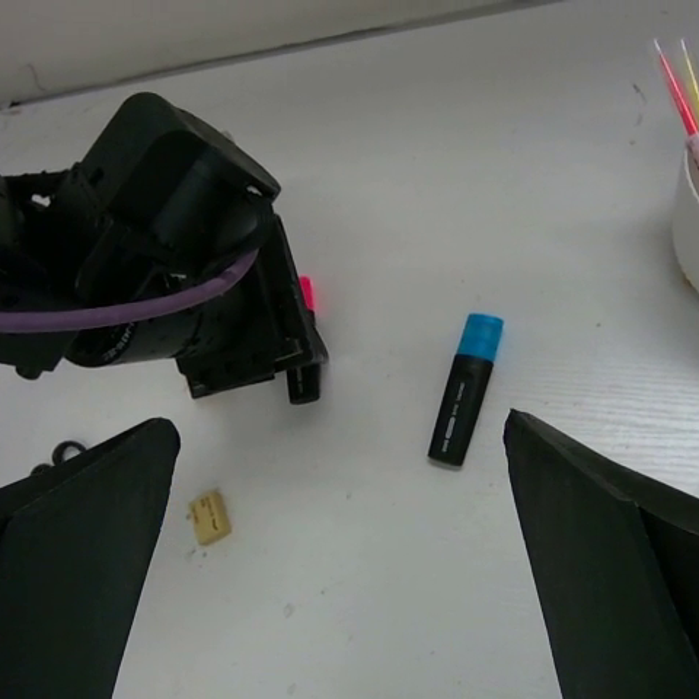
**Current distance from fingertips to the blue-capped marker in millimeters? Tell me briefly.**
About 249 millimetres.

